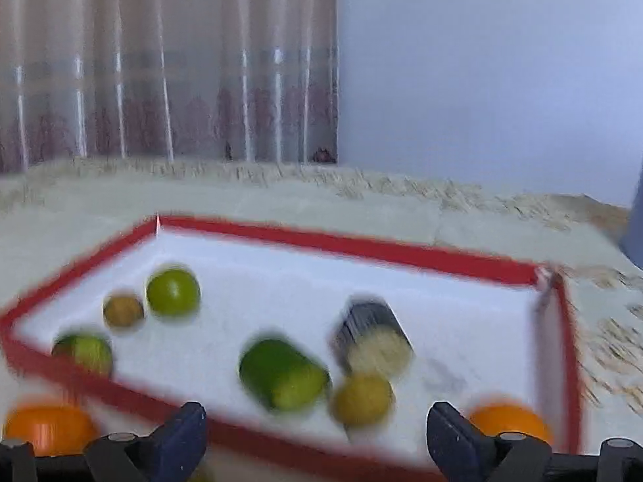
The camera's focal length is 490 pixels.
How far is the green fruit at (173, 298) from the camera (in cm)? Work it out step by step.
Actual size ≈ 3.2 cm
Opposite edges: (173, 267), (173, 317)
Size in the image = 317 - 267 = 50 px
Depth = focal length × actual size / size in the image = 490 × 3.2 / 50 = 31.4 cm
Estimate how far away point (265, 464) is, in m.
0.205
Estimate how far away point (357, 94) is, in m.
1.282
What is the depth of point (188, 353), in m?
0.285
